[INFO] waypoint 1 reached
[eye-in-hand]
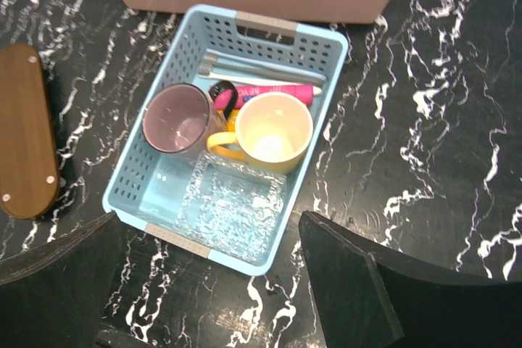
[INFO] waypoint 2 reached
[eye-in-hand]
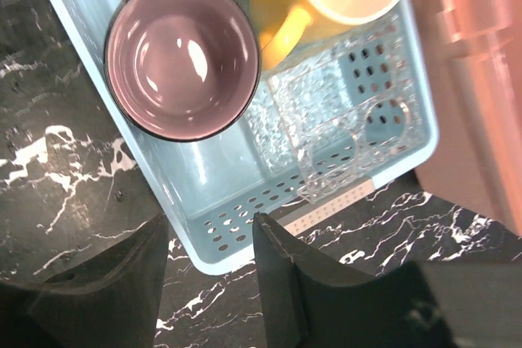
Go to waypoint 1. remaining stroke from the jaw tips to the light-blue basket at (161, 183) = 205mm
